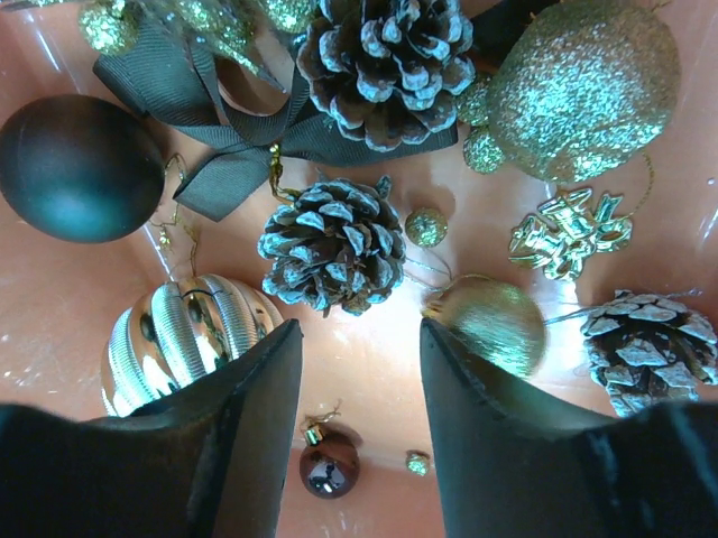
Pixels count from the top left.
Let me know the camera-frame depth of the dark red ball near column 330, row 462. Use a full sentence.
Looking through the camera, the dark red ball near column 330, row 462 is about 25.7 cm away.

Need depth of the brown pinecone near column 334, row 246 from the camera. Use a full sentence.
By my estimate, the brown pinecone near column 334, row 246 is 12.5 cm from the camera.

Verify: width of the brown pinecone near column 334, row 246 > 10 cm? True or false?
False.

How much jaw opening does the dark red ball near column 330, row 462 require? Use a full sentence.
Side to side, the width of the dark red ball near column 330, row 462 is about 3.7 cm.

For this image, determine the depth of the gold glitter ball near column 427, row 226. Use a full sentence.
The gold glitter ball near column 427, row 226 has a depth from the camera of 14.1 cm.

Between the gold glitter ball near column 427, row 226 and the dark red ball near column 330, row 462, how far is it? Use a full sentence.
From the dark red ball near column 330, row 462 to the gold glitter ball near column 427, row 226 it is 17.6 cm.

